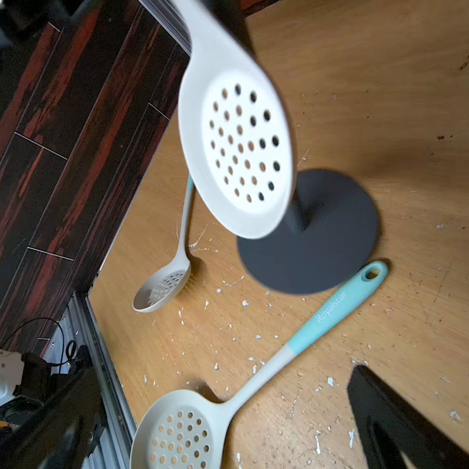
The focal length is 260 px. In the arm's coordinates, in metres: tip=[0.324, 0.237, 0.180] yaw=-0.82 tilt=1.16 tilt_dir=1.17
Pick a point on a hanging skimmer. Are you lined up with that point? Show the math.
Hanging skimmer: at (238, 149)
Spot straight below the gripper: (369, 391)
Offset right in the picture ≈ -0.003 m
Offset up in the picture ≈ 0.129 m
Picture right, in the arm's axes = (cos(yaw), sin(yaw)) = (cos(-0.82), sin(-0.82)) = (0.682, -0.731)
Picture up, in the arm's axes = (-sin(yaw), cos(yaw)) = (0.731, 0.682)
Move = offset right × picture right + offset up × picture up = -0.003 × (0.682, -0.731) + 0.129 × (0.731, 0.682) = (0.092, 0.090) m
New position = tip + move = (0.324, 0.237) + (0.092, 0.090) = (0.416, 0.327) m
Length of the move = √(0.092² + 0.090²) = 0.129 m
Lined up (within 0.02 m)? 0.129 ≥ 0.02, so no
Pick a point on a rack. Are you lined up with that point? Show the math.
Rack: at (312, 252)
Spot straight below the gripper: (369, 391)
Offset right in the picture ≈ -0.023 m
Offset up in the picture ≈ 0.119 m
Picture right, in the arm's axes = (cos(yaw), sin(yaw)) = (cos(-0.82), sin(-0.82)) = (0.682, -0.731)
Picture up, in the arm's axes = (-sin(yaw), cos(yaw)) = (0.731, 0.682)
Move = offset right × picture right + offset up × picture up = -0.023 × (0.682, -0.731) + 0.119 × (0.731, 0.682) = (0.071, 0.098) m
New position = tip + move = (0.324, 0.237) + (0.071, 0.098) = (0.395, 0.335) m
Length of the move = √(0.071² + 0.098²) = 0.121 m
Lined up (within 0.02 m)? 0.121 ≥ 0.02, so no
